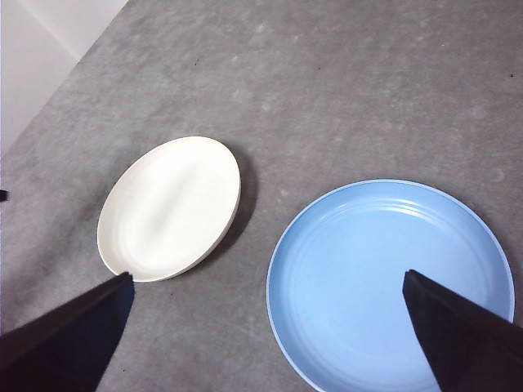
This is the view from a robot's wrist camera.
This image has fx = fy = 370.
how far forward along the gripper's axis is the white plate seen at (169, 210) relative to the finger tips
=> approx. 32.1 cm
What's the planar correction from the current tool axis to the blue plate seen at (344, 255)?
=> 7.3 cm right and 11.1 cm down
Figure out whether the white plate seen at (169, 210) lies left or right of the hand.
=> left
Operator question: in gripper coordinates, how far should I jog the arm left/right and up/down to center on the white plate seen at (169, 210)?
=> 12.4 cm left and 11.4 cm down
